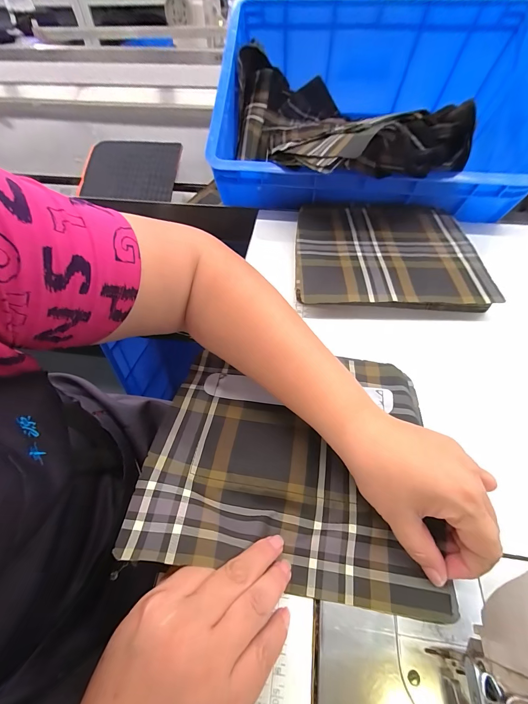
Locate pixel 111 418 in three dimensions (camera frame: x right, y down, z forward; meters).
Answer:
(-0.212, 0.095, 0.409)

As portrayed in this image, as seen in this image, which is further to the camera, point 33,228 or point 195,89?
point 195,89

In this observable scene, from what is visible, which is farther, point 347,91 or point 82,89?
point 82,89

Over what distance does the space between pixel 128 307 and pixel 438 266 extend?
39.3 cm

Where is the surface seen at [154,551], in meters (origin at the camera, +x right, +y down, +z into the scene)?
(-0.074, 0.135, 0.192)

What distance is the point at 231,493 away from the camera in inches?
9.67

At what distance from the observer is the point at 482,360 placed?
0.41 meters

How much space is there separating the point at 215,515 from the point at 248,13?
0.84 meters

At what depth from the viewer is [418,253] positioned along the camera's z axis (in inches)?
17.22

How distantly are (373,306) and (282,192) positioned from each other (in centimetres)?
27.6

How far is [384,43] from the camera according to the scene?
635 mm

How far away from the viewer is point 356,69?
0.69 m

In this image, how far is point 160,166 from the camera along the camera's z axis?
754 mm

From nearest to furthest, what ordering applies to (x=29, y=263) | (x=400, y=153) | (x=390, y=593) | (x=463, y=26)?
(x=29, y=263) → (x=390, y=593) → (x=400, y=153) → (x=463, y=26)

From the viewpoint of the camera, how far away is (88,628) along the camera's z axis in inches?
11.26

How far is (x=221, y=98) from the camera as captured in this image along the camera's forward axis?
1.683 ft

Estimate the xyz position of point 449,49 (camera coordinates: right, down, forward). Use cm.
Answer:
(36.2, -58.7, 62.4)

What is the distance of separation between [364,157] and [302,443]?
37.1 centimetres

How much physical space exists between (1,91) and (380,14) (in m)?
1.02

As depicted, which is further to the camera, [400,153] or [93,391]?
[93,391]

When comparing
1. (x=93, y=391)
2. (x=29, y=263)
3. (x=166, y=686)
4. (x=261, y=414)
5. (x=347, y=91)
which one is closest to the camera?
(x=166, y=686)

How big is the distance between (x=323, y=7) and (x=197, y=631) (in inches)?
35.57

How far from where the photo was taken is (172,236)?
266mm
